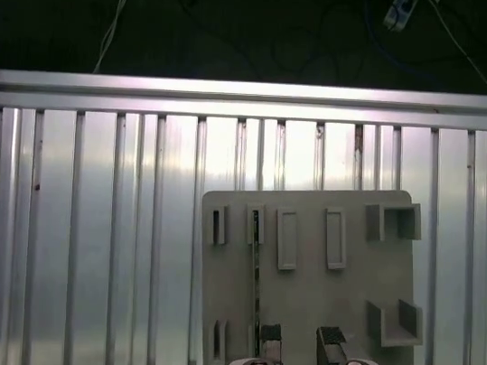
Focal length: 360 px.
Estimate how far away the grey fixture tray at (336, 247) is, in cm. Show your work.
Physical span ~ 20.4 cm
Edges: (203, 302), (412, 300)
Apparent span = sqrt((412 - 203)**2 + (302 - 300)**2) = 209 px
Distance from the camera = focal length * physical span / apparent span = 360 * 20.4 / 209 = 35.1 cm
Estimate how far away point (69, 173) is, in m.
0.350
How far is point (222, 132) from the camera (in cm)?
35.9
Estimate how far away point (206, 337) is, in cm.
34.0
